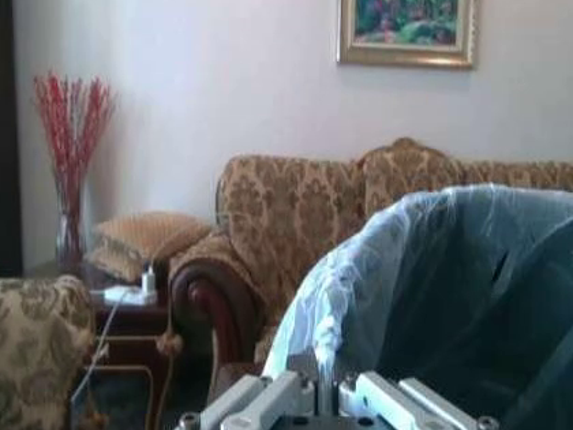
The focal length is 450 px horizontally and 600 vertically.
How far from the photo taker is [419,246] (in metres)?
0.259

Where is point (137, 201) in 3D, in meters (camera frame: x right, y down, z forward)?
(-0.867, -0.063, 2.582)

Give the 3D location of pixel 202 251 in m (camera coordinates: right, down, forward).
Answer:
(-0.332, 0.106, 1.752)

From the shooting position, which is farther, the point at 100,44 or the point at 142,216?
the point at 100,44

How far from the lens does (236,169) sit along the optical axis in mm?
2311

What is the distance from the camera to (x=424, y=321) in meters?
0.268

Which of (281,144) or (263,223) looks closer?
(263,223)

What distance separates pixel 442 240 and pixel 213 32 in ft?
8.134

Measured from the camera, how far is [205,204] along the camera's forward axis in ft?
8.525

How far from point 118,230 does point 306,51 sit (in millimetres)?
1283

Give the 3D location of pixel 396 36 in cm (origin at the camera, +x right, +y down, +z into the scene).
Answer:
(64.5, -79.4, 259.0)

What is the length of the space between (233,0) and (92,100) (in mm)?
896

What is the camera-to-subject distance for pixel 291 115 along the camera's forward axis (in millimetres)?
2597

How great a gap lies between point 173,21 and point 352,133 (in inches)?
44.71

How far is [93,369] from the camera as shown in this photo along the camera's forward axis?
5.767 feet

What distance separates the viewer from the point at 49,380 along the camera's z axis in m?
1.126

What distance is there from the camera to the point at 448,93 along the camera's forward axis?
103.31 inches

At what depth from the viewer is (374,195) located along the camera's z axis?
7.630 ft

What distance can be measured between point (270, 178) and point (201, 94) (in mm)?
612

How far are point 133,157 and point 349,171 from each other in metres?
1.243

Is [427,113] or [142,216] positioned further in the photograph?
[427,113]
